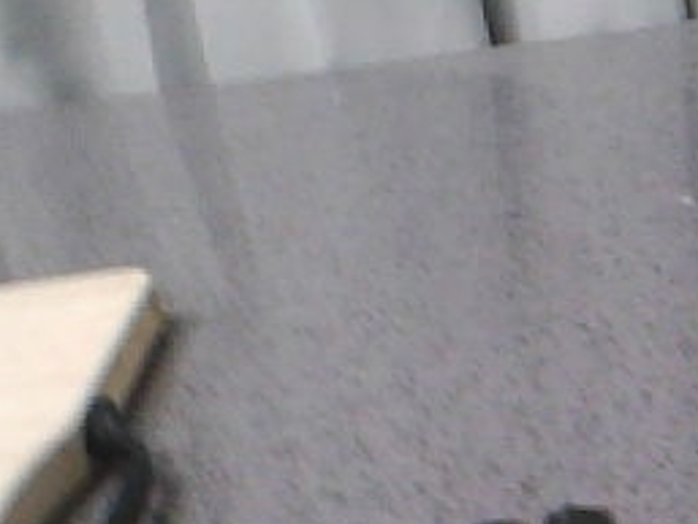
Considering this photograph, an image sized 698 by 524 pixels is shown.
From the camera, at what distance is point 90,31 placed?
780 millimetres

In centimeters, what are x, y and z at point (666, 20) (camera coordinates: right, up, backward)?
(17.4, 13.4, -71.8)

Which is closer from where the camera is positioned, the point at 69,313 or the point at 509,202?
the point at 69,313

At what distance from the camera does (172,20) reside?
77.6 cm

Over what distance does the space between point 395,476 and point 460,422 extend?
0.03 m

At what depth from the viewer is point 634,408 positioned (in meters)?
0.34

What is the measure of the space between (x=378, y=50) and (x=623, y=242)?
0.33m

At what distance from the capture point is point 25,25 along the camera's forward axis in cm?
76.5

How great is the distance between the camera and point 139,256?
0.51 m

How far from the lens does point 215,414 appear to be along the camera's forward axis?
379 mm

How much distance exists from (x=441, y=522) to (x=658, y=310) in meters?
0.12

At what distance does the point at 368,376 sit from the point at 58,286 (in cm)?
11.4

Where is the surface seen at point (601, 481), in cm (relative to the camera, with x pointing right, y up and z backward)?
(5.9, -5.2, -30.8)

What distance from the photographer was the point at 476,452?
33.3 cm

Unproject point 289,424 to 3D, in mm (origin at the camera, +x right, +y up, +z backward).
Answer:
(-16, -44, -366)

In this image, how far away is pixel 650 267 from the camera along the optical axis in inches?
16.36

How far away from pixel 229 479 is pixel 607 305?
126 millimetres

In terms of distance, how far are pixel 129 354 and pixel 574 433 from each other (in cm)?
13.7

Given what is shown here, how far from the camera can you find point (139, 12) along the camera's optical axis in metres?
0.77
